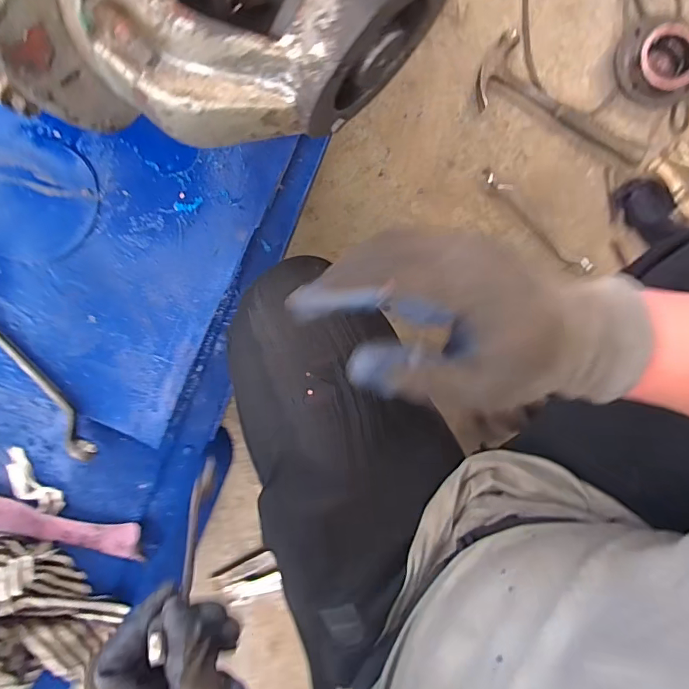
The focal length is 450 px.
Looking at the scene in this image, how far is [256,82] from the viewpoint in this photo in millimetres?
309

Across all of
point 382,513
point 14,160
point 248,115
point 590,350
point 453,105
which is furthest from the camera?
point 453,105

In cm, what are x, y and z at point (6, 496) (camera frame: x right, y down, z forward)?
(-44.6, 19.9, 56.6)

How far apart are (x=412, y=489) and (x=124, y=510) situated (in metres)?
0.39

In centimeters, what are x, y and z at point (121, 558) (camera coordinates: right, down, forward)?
(-29.9, 28.2, 59.4)

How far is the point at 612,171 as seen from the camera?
0.83 meters

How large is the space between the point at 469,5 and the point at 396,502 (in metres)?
0.84

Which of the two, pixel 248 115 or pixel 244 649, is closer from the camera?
pixel 248 115

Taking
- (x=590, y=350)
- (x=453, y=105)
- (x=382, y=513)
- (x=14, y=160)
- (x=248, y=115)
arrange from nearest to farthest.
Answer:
(x=590, y=350) → (x=248, y=115) → (x=382, y=513) → (x=14, y=160) → (x=453, y=105)

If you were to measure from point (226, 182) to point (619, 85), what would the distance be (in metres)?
0.72

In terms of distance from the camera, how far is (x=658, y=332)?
0.26m

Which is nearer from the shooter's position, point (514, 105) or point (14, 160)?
point (14, 160)

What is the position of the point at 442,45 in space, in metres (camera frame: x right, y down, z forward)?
(0.170, -0.533, 0.784)

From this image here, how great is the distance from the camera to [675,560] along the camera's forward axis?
29.4 centimetres

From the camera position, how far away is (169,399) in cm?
56.2

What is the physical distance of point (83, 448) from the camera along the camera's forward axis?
0.55 metres

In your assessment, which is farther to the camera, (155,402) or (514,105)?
(514,105)

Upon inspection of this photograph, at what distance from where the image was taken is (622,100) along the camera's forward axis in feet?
2.67

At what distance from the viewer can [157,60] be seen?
0.914 ft

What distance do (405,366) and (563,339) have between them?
0.08 m

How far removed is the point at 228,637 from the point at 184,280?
40.3cm

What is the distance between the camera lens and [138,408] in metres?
0.56

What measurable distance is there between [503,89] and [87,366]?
81.4 cm
